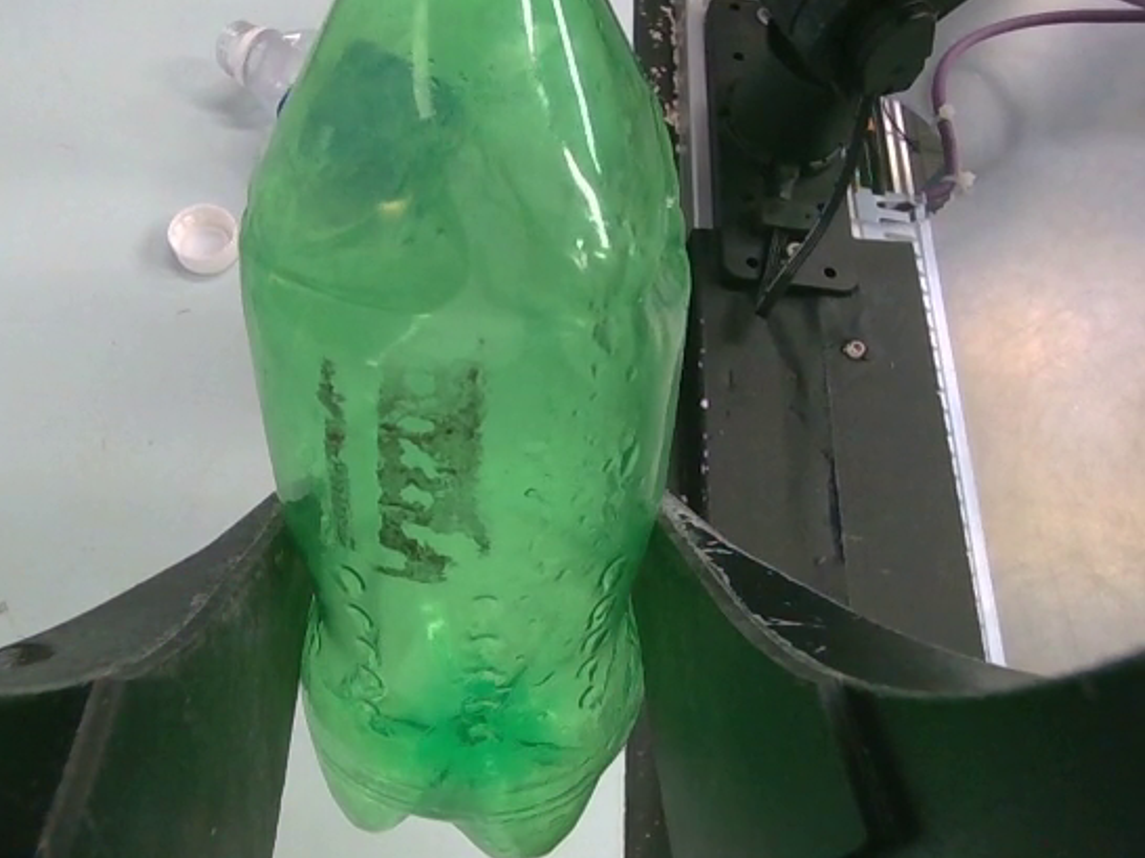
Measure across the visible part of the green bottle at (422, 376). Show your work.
Real size ≈ 5.5 cm
Endpoints: (258, 376), (676, 376)
Size in the image = 676 − 258 = 418 px
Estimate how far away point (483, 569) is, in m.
0.111
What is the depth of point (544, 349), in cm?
9.5
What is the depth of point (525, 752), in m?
0.132
